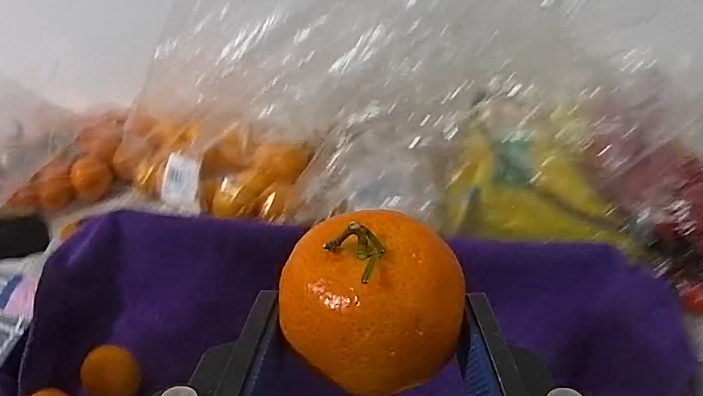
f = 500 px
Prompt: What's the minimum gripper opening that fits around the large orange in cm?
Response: Roughly 4.3 centimetres.

